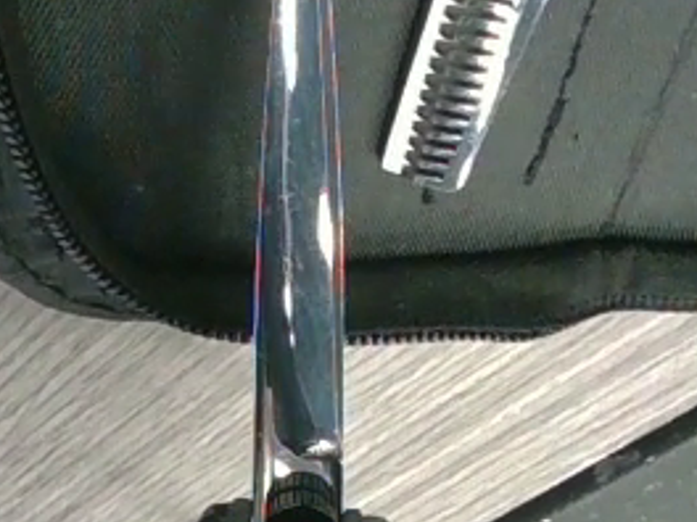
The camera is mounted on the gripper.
Query: Give me the direct distance from the surface at (421, 54) to the surface at (619, 465).
[A] 0.12 m
[B] 0.08 m
Result: A
Query: Depth to the surface at (421, 54), please.
[A] 0.23 m
[B] 0.13 m
[C] 0.04 m
[D] 0.07 m
Result: B
Query: From where this photo was taken, how far away is the surface at (278, 127)?
[A] 0.12 m
[B] 0.03 m
[C] 0.06 m
Result: A
Query: What distance separates the surface at (537, 402) from the surface at (120, 425)?
[A] 0.05 m
[B] 0.07 m
Result: B
Query: From the camera, how far is the surface at (128, 328)?
[A] 0.17 m
[B] 0.09 m
Result: A
Query: Does the surface at (537, 402) fall at a range of less than 0.5 m from the camera?
[A] Yes
[B] No
Result: A
Query: Which is nearer to the camera, would you say: the surface at (619, 465) or the surface at (281, 489)?
[A] the surface at (281, 489)
[B] the surface at (619, 465)
Result: A
